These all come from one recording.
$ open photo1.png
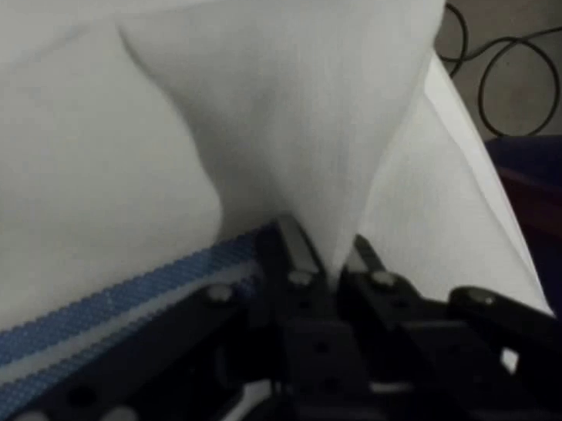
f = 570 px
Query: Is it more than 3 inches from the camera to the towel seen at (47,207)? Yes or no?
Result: Yes
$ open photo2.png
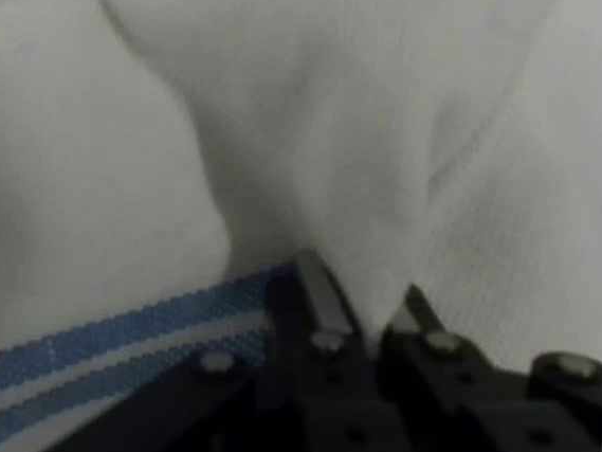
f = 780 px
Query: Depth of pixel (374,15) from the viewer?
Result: 6.0 inches
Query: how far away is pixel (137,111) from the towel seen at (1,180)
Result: 1.2 inches
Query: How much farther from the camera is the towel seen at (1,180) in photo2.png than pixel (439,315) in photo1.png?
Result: 0.9 inches
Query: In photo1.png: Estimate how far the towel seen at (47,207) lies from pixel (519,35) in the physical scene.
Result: 43.8 inches
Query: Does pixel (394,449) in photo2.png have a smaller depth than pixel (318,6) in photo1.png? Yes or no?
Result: Yes
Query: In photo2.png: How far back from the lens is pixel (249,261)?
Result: 6.5 inches
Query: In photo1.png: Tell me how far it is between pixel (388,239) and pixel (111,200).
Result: 3.3 inches
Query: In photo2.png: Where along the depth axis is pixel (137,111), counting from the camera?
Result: 6.0 inches
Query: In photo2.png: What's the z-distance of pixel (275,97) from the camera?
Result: 6.0 inches
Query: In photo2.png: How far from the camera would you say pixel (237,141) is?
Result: 6.2 inches
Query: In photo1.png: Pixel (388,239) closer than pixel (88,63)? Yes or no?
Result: No
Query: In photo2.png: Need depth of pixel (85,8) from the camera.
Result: 5.8 inches
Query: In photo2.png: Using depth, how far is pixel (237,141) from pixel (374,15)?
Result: 1.4 inches
